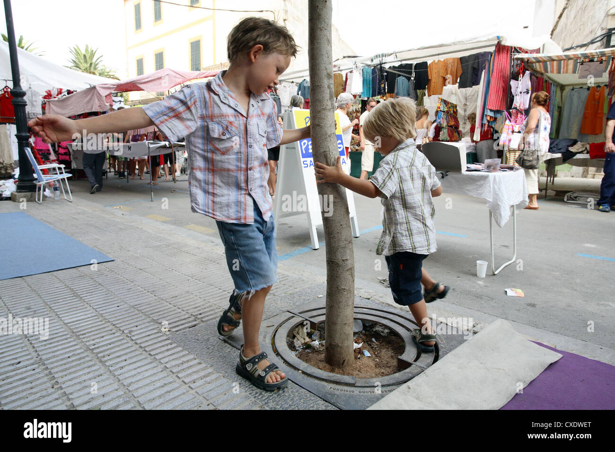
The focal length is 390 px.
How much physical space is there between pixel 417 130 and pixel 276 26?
26.1ft

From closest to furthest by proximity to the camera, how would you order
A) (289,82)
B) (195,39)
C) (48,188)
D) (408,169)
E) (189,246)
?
(408,169), (189,246), (48,188), (289,82), (195,39)

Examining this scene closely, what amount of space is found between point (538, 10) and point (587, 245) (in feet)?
63.7

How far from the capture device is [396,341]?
263 cm

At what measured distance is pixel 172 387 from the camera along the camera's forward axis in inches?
77.9

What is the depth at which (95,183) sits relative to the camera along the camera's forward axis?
10.0m

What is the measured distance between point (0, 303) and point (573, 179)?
16491 mm

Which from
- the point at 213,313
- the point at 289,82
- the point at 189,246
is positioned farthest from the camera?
the point at 289,82

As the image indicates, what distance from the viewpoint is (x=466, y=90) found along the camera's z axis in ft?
36.4

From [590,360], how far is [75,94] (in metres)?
12.8

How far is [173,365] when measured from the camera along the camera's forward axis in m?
2.20

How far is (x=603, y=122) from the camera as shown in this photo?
9.27 meters

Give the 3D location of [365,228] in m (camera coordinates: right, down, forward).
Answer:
(0.93, 0.04, 6.20)

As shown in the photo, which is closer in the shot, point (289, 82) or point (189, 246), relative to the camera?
point (189, 246)

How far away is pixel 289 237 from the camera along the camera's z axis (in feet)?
18.6

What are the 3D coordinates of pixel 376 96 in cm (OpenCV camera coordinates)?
(187, -353, 1059)

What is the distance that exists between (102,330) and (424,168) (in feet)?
7.72

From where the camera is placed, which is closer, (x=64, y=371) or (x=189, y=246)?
(x=64, y=371)

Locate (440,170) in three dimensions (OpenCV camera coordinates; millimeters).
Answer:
(1425, -592, 4184)

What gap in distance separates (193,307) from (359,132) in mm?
8238

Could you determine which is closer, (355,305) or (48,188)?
(355,305)

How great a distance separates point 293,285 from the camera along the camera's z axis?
3516mm

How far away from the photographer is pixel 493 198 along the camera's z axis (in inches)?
150
